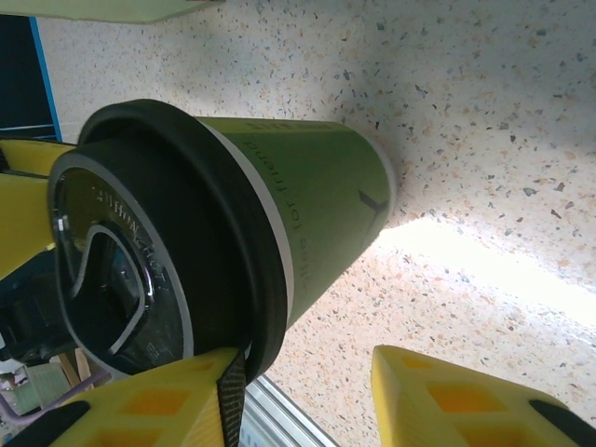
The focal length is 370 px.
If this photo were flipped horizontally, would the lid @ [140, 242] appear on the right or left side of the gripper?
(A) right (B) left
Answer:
A
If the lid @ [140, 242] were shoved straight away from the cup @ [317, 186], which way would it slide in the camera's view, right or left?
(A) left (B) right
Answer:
A
